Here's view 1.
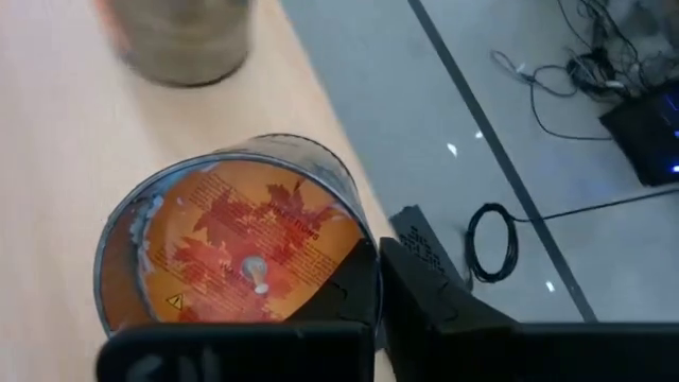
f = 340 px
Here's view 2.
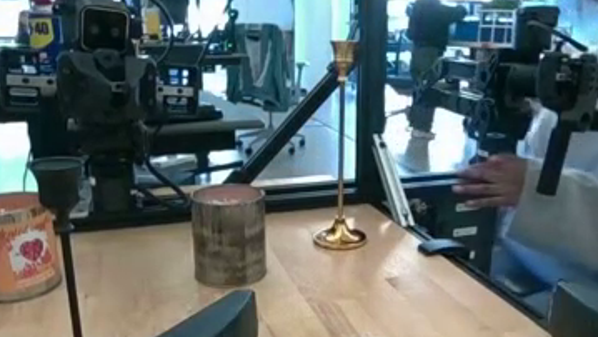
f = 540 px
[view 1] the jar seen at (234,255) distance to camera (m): 0.11
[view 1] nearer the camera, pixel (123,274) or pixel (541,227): pixel (123,274)
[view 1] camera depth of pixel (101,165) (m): 0.17
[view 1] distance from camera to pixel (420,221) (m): 1.35
